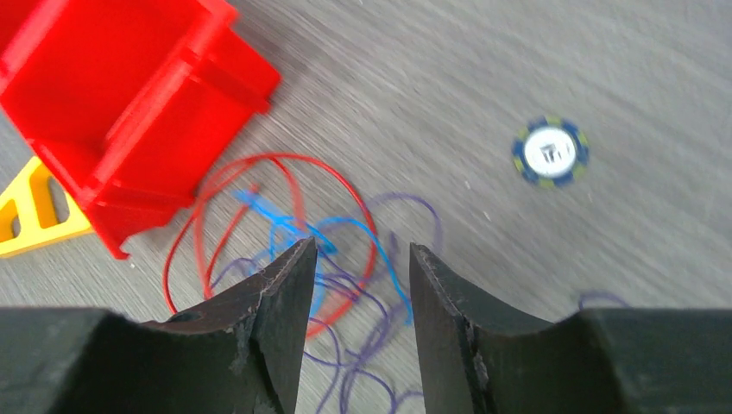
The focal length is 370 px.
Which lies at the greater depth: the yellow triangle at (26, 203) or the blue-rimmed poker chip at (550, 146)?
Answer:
yellow triangle
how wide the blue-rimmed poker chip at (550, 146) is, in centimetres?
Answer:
4.0
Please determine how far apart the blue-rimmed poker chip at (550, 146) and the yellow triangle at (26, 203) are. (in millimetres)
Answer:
405
